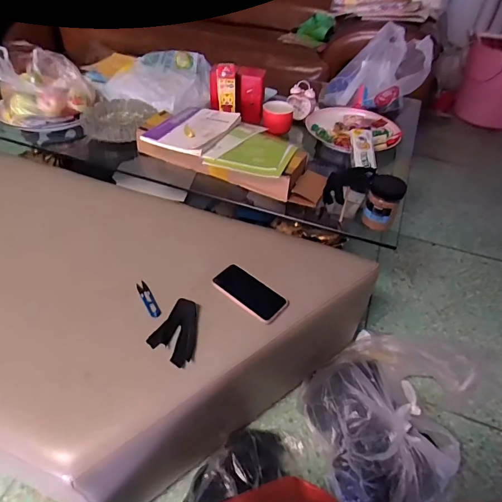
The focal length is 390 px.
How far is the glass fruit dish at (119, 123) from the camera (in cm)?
118.9
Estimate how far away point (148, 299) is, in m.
0.795
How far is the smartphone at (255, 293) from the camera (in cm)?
81.9
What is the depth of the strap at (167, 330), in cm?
72.9
